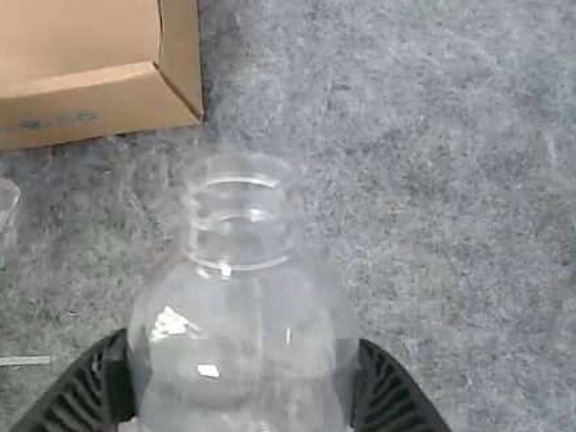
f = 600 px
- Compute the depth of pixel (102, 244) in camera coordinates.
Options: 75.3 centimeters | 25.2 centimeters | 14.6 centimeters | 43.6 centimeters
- 25.2 centimeters
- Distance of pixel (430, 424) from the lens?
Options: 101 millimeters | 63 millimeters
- 101 millimeters
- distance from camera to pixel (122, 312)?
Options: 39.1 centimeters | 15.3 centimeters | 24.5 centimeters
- 24.5 centimeters
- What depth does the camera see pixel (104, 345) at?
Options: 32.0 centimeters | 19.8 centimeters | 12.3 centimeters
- 12.3 centimeters
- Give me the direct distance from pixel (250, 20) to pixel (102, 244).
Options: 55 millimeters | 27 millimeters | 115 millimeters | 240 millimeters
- 115 millimeters
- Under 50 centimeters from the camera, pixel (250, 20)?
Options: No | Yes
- Yes
